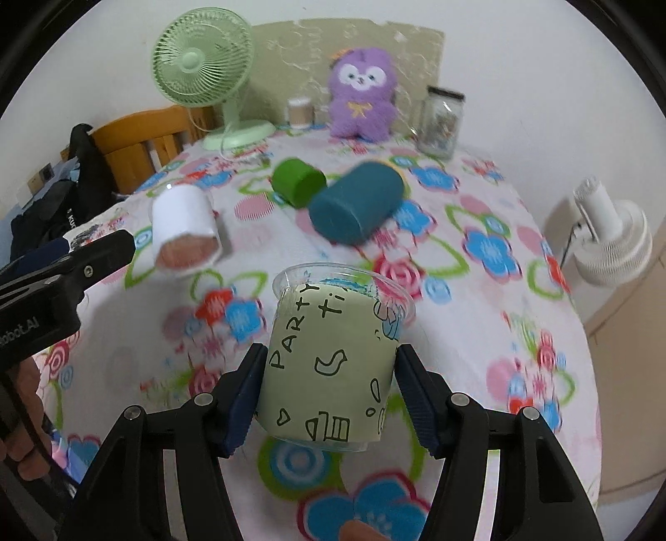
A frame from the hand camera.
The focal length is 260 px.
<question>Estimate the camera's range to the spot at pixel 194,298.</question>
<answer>Around 8.3 inches.</answer>
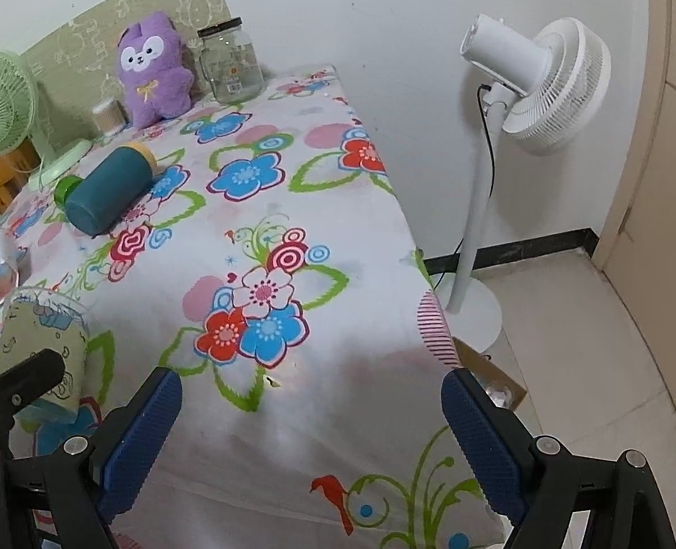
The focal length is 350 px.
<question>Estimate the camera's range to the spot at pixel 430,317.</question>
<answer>Around 7.6 inches.</answer>
